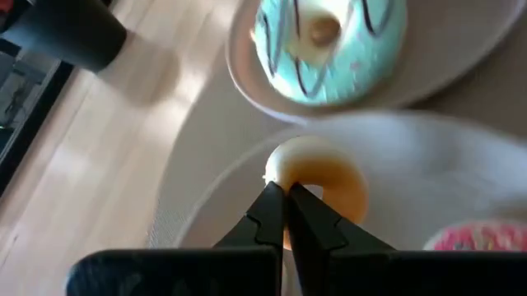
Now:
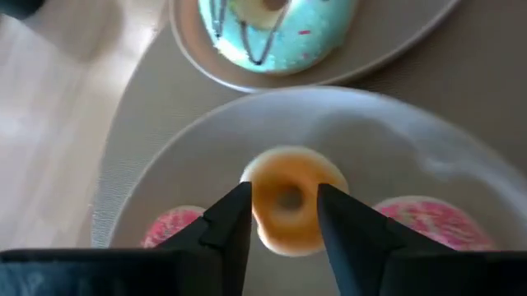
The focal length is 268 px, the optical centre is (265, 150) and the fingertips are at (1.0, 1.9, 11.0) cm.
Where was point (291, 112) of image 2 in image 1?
[344, 140]
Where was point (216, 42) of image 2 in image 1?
[271, 78]
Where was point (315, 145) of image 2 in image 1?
[368, 173]
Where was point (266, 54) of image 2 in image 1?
[318, 87]
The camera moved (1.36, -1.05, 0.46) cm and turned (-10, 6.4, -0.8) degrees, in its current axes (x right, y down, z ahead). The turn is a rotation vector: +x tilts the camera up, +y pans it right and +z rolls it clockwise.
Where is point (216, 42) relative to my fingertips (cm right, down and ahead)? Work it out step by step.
Match in image 1: (271, 78)
Lens distortion: small
Corrected for the turn = (271, 78) rotated by (10, -6.4, 0.8) degrees = (242, 24)
Shift in x = 242 - 216 = 26 px
Pixels from centre = 242 - 265 = -23 px
Depth = (focal length * move right - pixels from centre * move ahead) / shift = (268 * 1.36 - (-23) * 0.46) / 26 = (364.48 - (-10.58)) / 26 = 375.06 / 26 = 14.4 cm
Right of the camera = (x - centre x) * depth / focal length = (216 - 265) * 14.4 / 268 = -2.6 cm
Down from the camera = (y - centre y) * depth / focal length = (42 - 150) * 14.4 / 268 = -5.8 cm
Offset = (right, down, depth) - fingertips = (-2.6, -5.8, 14.4) - (1.0, 1.9, 11.0) = (-3.6, -7.7, 3.4) cm
Between the fingers? no
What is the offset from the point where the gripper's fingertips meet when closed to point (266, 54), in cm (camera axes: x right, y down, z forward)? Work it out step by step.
Match in image 1: (318, 87)
Lens distortion: small
Corrected for the turn = (318, 87) rotated by (10, -6.4, 0.8) degrees = (291, 37)
Shift in x = 291 - 266 = 25 px
Pixels from centre = 291 - 265 = 26 px
Depth = (focal length * move right - pixels from centre * move ahead) / shift = (268 * 1.36 - 26 * 0.46) / 25 = (364.48 - 11.96) / 25 = 352.52 / 25 = 14.1 cm
Right of the camera = (x - centre x) * depth / focal length = (266 - 265) * 14.1 / 268 = 0.1 cm
Down from the camera = (y - centre y) * depth / focal length = (54 - 150) * 14.1 / 268 = -5.1 cm
Offset = (right, down, depth) - fingertips = (0.1, -5.1, 14.1) - (1.0, 1.9, 11.0) = (-0.9, -7.0, 3.1) cm
Between the fingers? no
